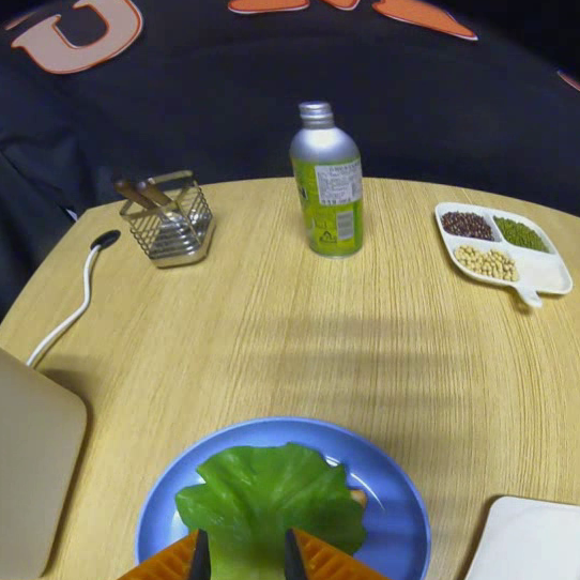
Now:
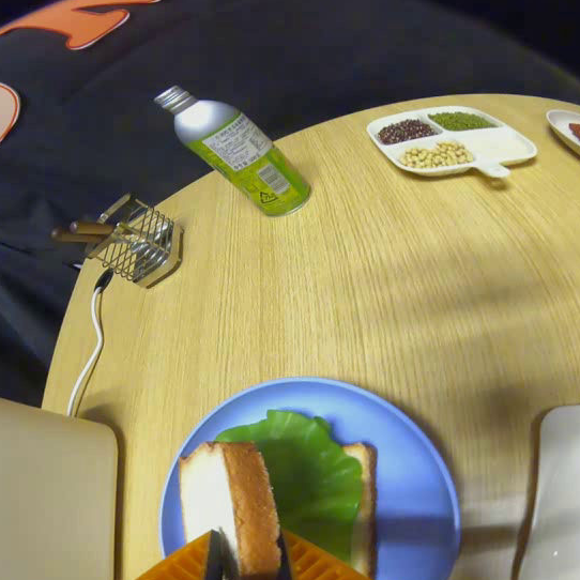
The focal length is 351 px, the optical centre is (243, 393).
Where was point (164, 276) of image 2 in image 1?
[184, 264]
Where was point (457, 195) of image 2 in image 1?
[487, 305]
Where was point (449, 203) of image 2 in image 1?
[479, 311]
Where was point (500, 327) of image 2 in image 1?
[482, 425]
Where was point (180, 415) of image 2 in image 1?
[172, 413]
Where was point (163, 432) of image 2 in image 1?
[146, 424]
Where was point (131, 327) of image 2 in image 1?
[128, 302]
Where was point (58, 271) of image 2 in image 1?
[48, 210]
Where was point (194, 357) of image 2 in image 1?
[198, 361]
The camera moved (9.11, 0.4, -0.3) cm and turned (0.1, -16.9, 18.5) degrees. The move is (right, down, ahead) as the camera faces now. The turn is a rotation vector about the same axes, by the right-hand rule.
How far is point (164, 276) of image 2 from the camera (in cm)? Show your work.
In image 1: (184, 264)
Lens distortion: too large to triangulate
Depth ≈ 41.4 cm
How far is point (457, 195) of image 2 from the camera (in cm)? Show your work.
In image 1: (487, 305)
Lens distortion: too large to triangulate
Depth ≈ 20.1 cm
